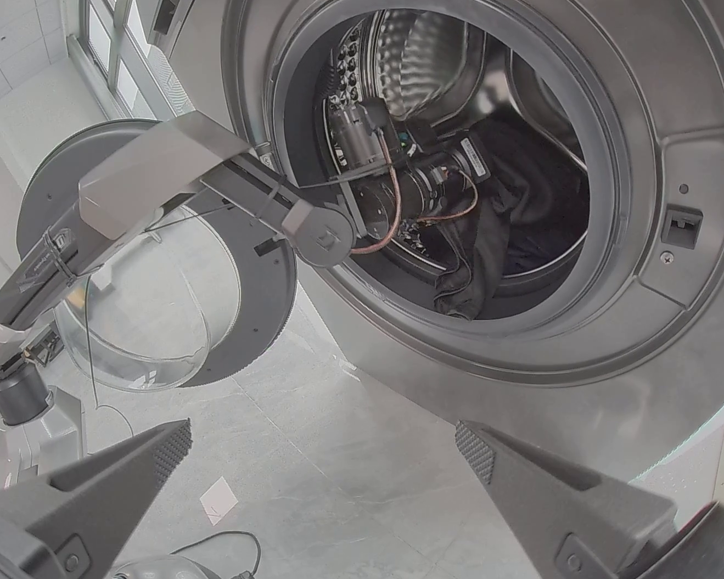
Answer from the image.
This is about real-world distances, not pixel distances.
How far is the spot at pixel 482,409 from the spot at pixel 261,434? Roughly 50.2 centimetres.
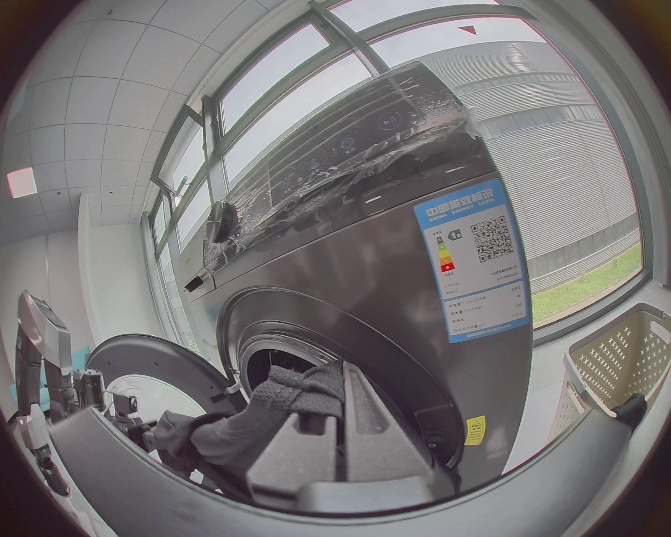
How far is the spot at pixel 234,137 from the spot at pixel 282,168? Roughly 165.5 centimetres.
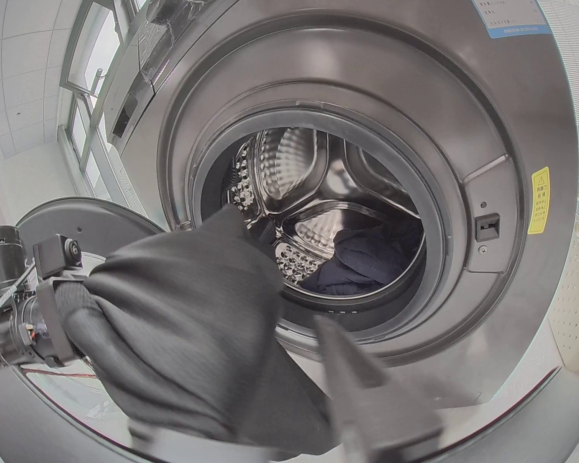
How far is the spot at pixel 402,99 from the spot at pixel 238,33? Roughly 14.2 centimetres.
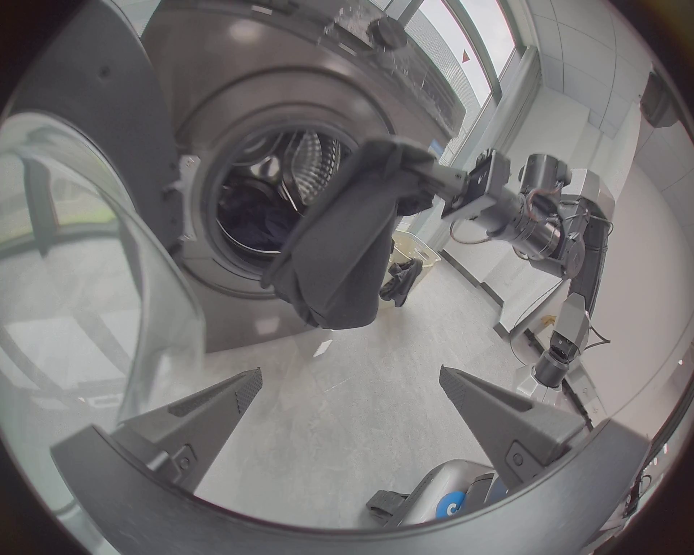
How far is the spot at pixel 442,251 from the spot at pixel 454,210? Roughly 252.7 centimetres.
